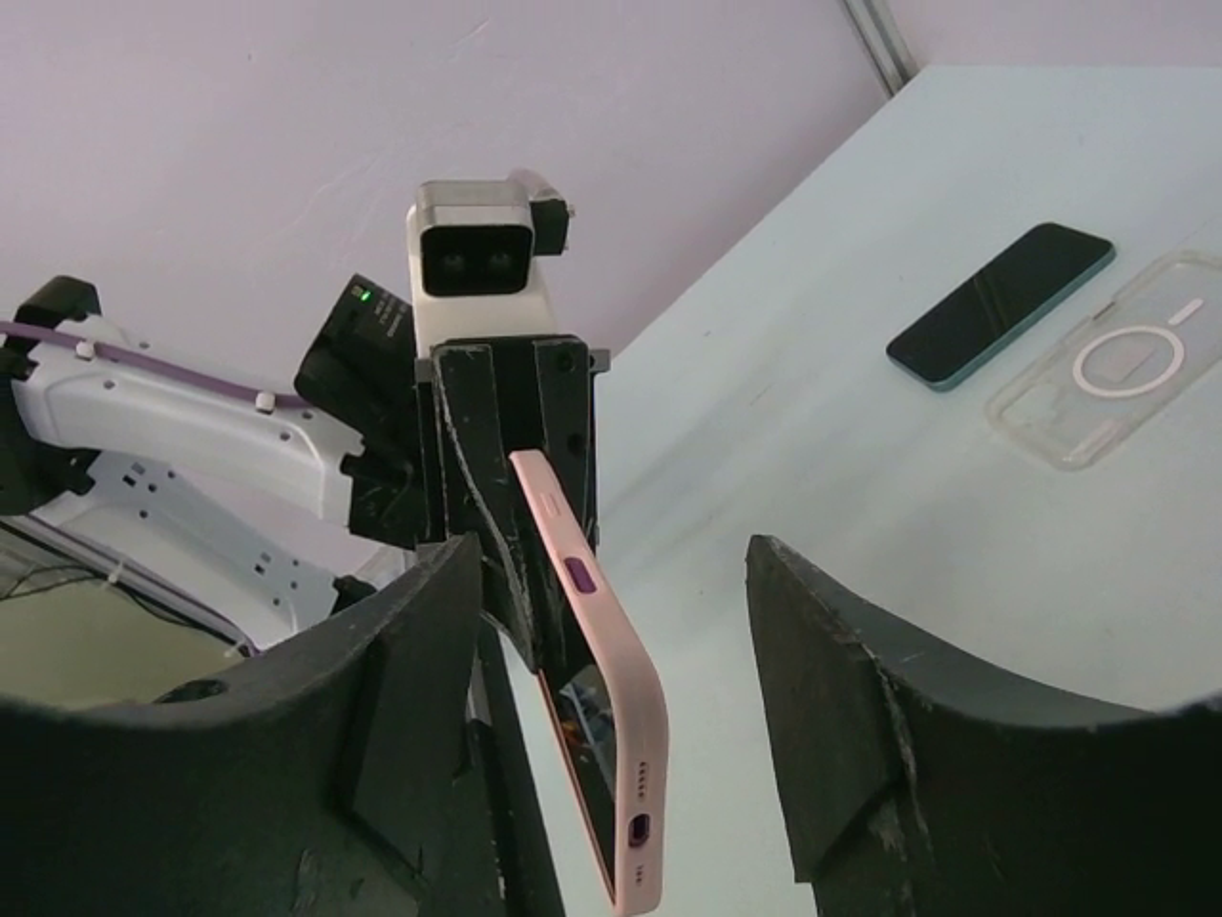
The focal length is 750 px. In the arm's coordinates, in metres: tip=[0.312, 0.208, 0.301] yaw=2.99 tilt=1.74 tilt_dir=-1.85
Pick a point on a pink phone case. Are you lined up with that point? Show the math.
Pink phone case: pixel (634, 686)
Where the gripper would land if it went straight down: below the picture
Gap right in the picture ≈ -0.014 m
Gap up in the picture ≈ -0.011 m (measured in the arm's xy plane; from this camera angle, the point appears above the landing spot)
Picture right, in the arm's axes = (cos(yaw), sin(yaw)) = (cos(2.99), sin(2.99)) = (-0.989, 0.151)
Picture up, in the arm's axes = (-sin(yaw), cos(yaw)) = (-0.151, -0.989)
Move = gap right × picture right + gap up × picture up = -0.014 × (-0.989, 0.151) + (-0.011) × (-0.151, -0.989) = (0.016, 0.009) m
New position = tip + move = (0.312, 0.208) + (0.016, 0.009) = (0.328, 0.217) m
Length of the move = √(0.016² + 0.009²) = 0.018 m
Lined up (within 0.02 m)? 0.018 < 0.02, so yes
